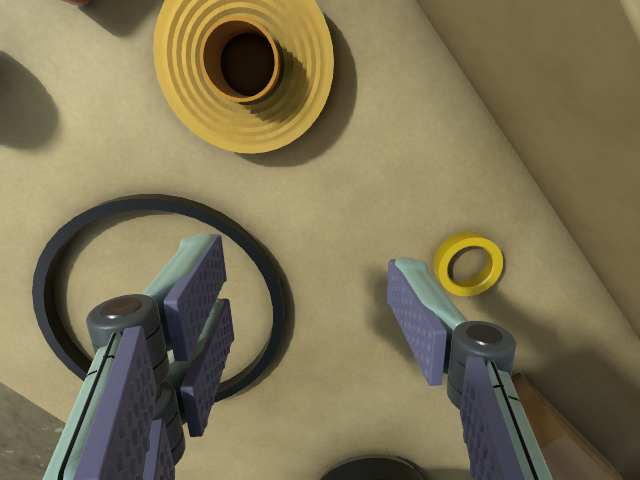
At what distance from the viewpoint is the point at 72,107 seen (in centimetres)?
22.2

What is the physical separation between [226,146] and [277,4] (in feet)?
0.247

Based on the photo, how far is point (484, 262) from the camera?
0.272 metres

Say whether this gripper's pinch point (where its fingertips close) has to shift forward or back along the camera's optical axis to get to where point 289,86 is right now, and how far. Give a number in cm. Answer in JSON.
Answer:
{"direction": "forward", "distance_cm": 7.2}

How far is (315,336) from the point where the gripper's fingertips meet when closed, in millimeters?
164

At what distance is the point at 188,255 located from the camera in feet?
0.383

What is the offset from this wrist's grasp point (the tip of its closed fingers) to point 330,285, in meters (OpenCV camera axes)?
(0.011, 0.009, 0.142)

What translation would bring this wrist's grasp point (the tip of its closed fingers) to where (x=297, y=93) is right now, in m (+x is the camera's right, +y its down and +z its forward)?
(-0.008, -0.101, 0.074)

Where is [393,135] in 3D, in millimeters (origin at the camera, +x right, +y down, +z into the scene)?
(45, -64, 237)

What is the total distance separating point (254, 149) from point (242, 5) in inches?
2.74

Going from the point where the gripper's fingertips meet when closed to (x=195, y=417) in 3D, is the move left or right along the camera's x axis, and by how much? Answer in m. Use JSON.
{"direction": "left", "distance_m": 0.031}

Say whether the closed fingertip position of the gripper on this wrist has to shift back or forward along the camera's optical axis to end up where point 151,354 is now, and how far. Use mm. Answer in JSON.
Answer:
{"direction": "back", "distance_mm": 42}

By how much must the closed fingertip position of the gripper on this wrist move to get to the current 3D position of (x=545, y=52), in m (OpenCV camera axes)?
(0.088, -0.093, 0.013)

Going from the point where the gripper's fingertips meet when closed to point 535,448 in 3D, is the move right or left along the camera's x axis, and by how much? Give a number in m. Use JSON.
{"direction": "right", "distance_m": 0.043}

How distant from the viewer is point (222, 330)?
0.133m

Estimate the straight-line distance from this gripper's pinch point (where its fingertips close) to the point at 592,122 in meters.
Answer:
0.131

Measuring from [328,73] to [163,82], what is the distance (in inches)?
3.39

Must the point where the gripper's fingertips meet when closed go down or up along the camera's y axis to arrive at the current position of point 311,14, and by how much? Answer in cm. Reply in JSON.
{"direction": "up", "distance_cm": 13.5}

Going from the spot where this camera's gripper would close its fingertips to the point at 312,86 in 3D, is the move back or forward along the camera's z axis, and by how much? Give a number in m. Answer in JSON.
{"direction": "forward", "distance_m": 0.074}

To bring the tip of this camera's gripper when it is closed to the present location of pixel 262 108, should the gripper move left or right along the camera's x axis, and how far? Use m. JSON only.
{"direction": "left", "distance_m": 0.027}
